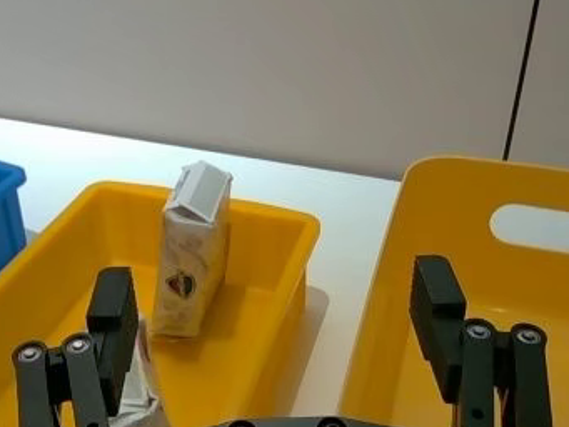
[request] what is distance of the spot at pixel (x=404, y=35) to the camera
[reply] It's 57.6 cm away.
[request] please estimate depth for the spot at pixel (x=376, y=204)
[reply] Depth: 60.3 cm.
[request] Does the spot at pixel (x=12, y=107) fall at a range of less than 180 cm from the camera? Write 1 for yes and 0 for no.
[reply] 1
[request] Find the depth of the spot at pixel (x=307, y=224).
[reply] 44.3 cm or so.
